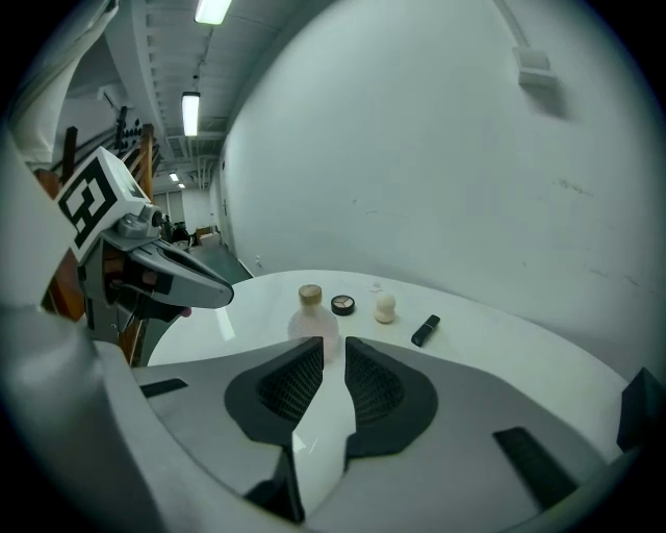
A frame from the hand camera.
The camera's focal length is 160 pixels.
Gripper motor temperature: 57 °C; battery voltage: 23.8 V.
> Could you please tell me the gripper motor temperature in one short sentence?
The gripper motor temperature is 57 °C.
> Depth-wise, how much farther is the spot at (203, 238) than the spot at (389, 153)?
146.8 inches.
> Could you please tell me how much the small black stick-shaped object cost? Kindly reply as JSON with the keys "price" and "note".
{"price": null, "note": "I can't tell the price from the photo."}
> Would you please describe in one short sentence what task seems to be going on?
A gripper seems to be reaching towards small objects on a table, perhaps to pick one up.
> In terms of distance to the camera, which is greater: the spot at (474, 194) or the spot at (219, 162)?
The spot at (219, 162).
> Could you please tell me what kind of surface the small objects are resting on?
A white, rounded tabletop
